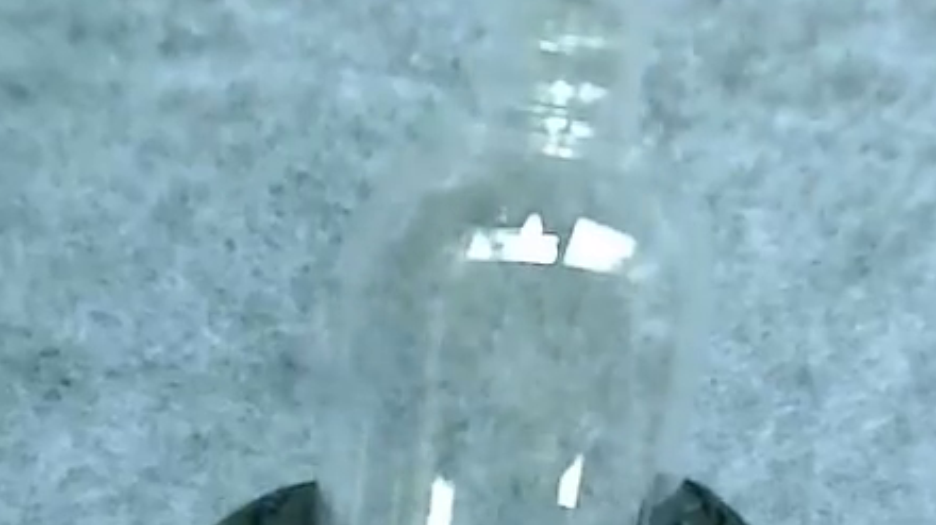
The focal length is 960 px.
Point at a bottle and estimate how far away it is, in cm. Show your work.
Position in the image: (513, 324)
Edges: (333, 371), (674, 419)
Apparent size = √((674 - 333)² + (419 - 371)²) = 344 px
True size ≈ 4.4 cm
Distance = focal length · true size / apparent size = 960 · 4.4 / 344 = 12.3 cm
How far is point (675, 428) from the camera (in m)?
0.12
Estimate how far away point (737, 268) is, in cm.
12.3
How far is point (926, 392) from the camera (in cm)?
13.0
